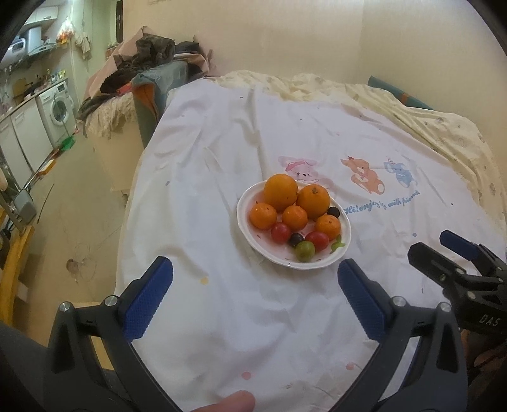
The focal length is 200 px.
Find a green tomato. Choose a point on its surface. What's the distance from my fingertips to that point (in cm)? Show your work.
Where the fingertips would meet: pixel (254, 254), depth ≈ 13.1 cm
Green tomato: pixel (304, 251), depth ≈ 26.6 cm
Forward = object depth − fingertip depth = 26.6 − 13.1 = 13.5 cm
Right of the fingertips ≈ 7.2 cm
Down from the fingertips ≈ 3.4 cm
Distance = √(forward² + right² + down²) = √(13.5² + 7.2² + 3.4²) = 15.7 cm
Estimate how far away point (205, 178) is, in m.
0.362
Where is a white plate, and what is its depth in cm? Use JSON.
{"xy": [343, 244], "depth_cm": 28.6}
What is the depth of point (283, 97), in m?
0.832
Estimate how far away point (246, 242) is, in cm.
28.5
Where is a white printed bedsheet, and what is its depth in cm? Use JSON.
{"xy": [221, 165], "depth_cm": 39.8}
